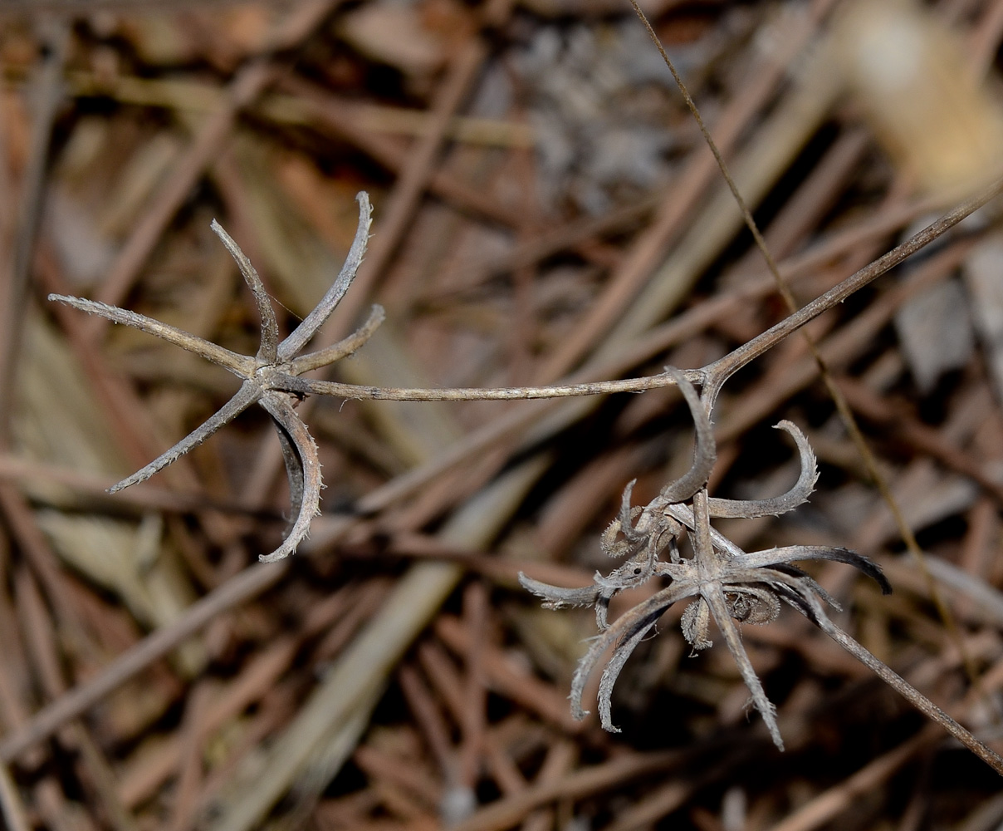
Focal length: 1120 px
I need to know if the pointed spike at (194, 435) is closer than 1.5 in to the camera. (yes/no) No
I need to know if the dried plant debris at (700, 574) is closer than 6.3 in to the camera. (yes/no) Yes
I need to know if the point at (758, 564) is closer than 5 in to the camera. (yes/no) Yes
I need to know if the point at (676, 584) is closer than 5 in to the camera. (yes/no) Yes
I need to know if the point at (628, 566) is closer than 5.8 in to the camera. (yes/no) Yes
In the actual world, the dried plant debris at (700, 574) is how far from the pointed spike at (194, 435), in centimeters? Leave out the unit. 3.5
